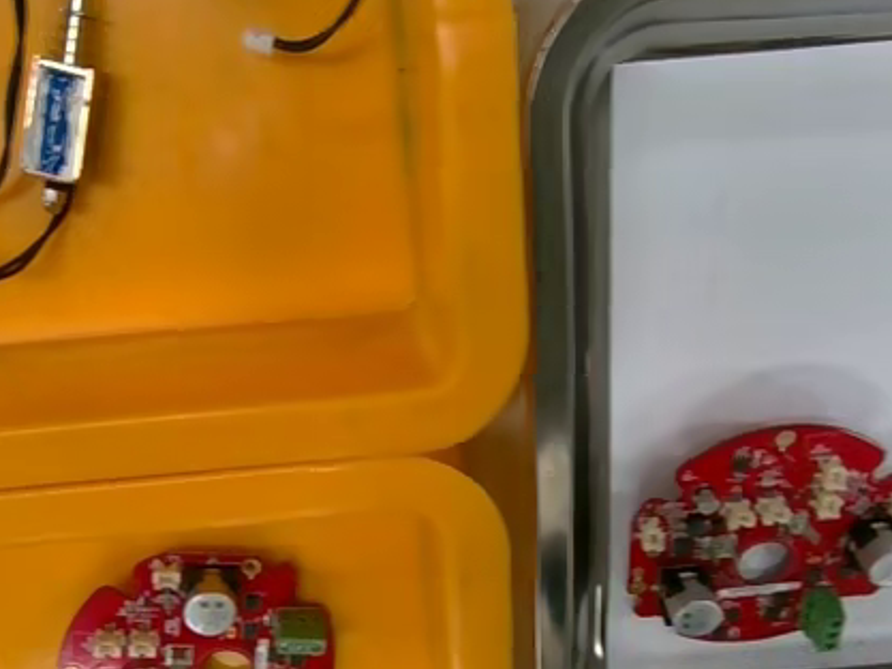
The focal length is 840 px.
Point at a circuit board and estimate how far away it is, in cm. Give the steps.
Position in the image: (191, 663)
Edge pixels: (58, 667), (332, 667)
Size in pixels = 332 - 58 = 274 px
Physical size ≈ 9.1 cm
Distance = focal length * physical size / size in pixels = 840 * 9.1 / 274 = 27.9 cm
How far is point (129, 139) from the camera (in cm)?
23.4
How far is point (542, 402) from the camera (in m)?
0.240
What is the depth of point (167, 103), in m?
0.231
